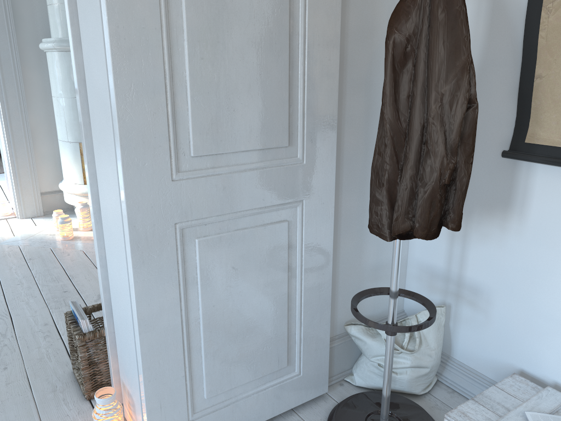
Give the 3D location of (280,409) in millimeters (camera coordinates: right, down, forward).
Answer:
(1, 649, 1662)

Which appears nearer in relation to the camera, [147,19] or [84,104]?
[147,19]

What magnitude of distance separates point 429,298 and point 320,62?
1.04m

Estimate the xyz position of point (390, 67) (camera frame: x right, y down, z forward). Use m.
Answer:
(0.26, -0.36, 1.15)

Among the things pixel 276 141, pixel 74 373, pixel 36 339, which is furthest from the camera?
pixel 36 339

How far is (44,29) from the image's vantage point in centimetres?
368

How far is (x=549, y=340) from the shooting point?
1.54 m

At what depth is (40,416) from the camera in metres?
1.69

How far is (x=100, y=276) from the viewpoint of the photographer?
1.56 meters

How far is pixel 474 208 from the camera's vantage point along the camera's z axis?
168 cm

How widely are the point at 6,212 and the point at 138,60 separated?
3380 millimetres

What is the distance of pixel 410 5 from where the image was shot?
1126 mm

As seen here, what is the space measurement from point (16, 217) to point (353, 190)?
3.22m

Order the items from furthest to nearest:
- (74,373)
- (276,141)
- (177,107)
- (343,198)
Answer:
1. (74,373)
2. (343,198)
3. (276,141)
4. (177,107)

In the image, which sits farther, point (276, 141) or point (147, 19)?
point (276, 141)

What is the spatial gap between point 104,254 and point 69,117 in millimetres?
2328

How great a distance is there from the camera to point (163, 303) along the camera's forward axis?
4.28ft

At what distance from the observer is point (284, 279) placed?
60.1 inches

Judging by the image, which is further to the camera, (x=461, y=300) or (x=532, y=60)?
(x=461, y=300)

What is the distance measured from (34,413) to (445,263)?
1574mm

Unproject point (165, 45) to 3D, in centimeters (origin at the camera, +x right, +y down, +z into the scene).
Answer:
(-27, -41, 114)

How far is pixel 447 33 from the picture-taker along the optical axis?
3.70 feet

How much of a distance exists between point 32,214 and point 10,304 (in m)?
1.62
